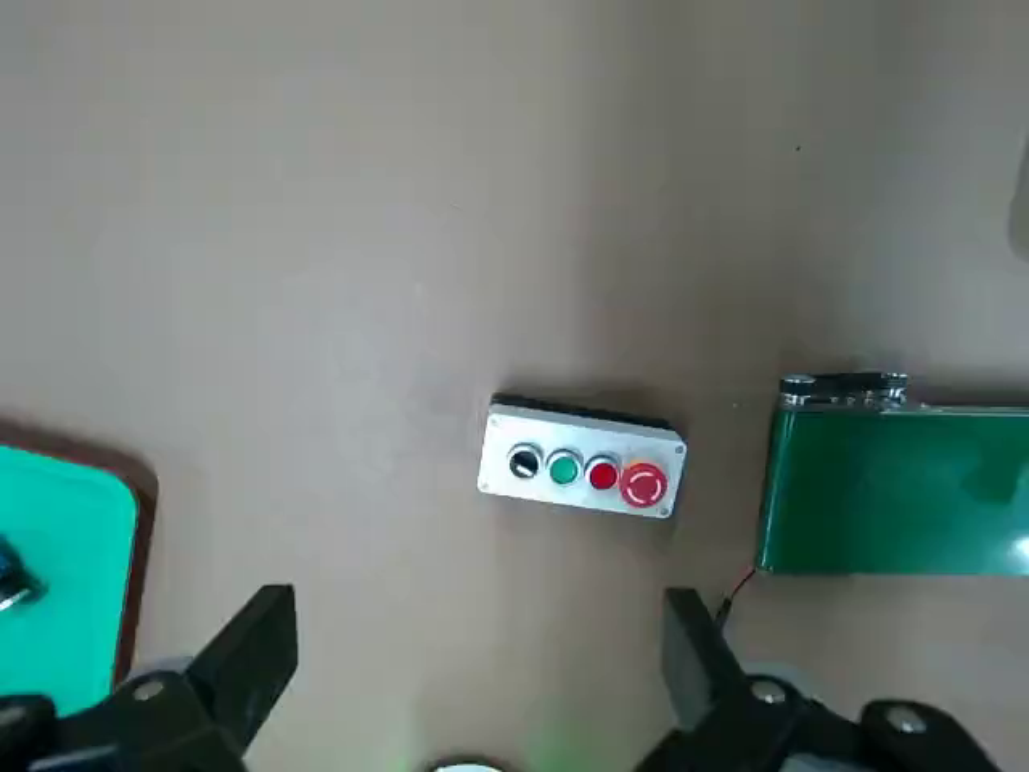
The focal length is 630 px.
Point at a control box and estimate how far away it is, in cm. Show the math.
Location: (558, 454)
Edge pixels: (485, 442), (681, 474)
Span in the image = sqrt((681 - 485)^2 + (474 - 442)^2) = 199 px
Actual span: about 17.0 cm
Distance = focal length * actual span / span in the image = 630 * 17.0 / 199 = 53.8 cm
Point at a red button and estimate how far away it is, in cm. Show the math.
Location: (645, 483)
Edge pixels: (621, 484), (666, 484)
Span in the image = 666 - 621 = 45 px
Actual span: about 3.7 cm
Distance = focal length * actual span / span in the image = 630 * 3.7 / 45 = 51.8 cm
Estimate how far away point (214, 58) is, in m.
0.506
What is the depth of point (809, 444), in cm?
53.3
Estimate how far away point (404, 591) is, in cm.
63.0
